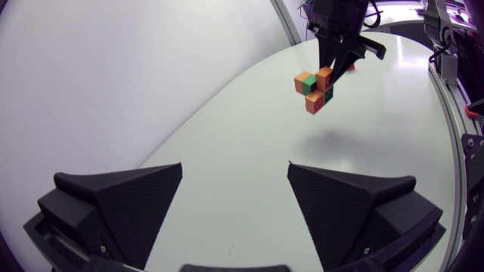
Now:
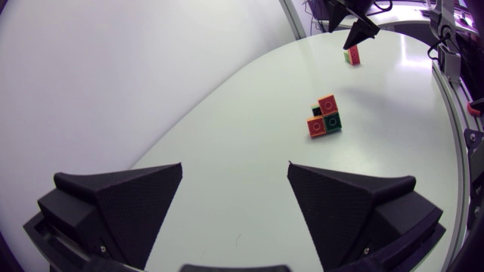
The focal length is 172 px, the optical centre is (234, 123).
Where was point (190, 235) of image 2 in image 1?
[189, 245]
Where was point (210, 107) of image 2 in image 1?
[207, 116]
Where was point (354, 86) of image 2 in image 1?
[350, 91]
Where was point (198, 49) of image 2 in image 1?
[194, 58]
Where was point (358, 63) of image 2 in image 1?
[353, 69]
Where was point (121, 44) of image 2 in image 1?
[117, 55]
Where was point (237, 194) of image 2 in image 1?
[234, 204]
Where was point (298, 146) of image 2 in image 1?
[294, 155]
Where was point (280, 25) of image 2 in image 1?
[275, 31]
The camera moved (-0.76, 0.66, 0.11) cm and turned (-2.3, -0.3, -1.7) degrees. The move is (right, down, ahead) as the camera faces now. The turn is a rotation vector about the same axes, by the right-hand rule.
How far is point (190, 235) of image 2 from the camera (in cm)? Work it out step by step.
Same point in image 1: (189, 245)
Lens distortion: too large to triangulate
Depth by eye ≈ 24.8 cm
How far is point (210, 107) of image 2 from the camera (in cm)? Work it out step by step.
Same point in image 1: (207, 116)
Lens distortion: small
Without the rotation = (207, 116) rotated by (2.3, 0.3, 1.7) degrees = (208, 108)
Parallax in x = 208 - 210 = -2 px, too small to triangulate
Depth by eye ≈ 65.8 cm
